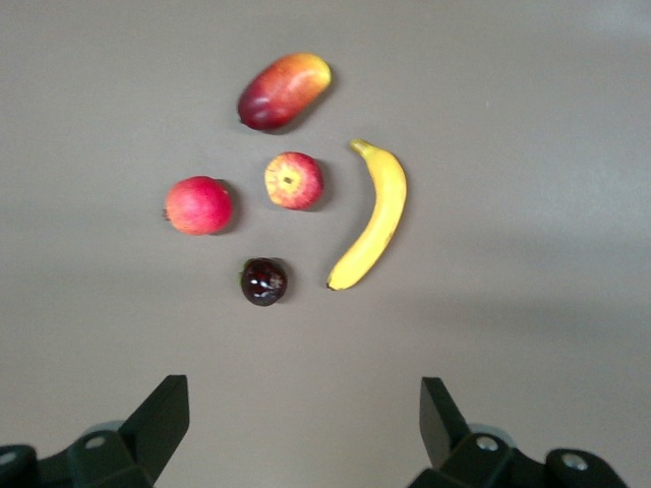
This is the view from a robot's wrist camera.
The apple near [292, 175] sits 32.6 cm from the gripper's fingertips.
The arm's lateral step to align the jaws with the red fruit near [197, 202] is 14.6 cm to the left.
The approach depth from the fingertips to the red fruit near [197, 202] is about 31.4 cm.
Looking down the gripper's axis, the fingertips are behind the dark fruit near [262, 282] by 32.3 cm.
The lateral move that lines the hand up with the banana is 4.6 cm to the right.
The lateral move that lines the hand up with the dark fruit near [262, 282] is 7.1 cm to the left.
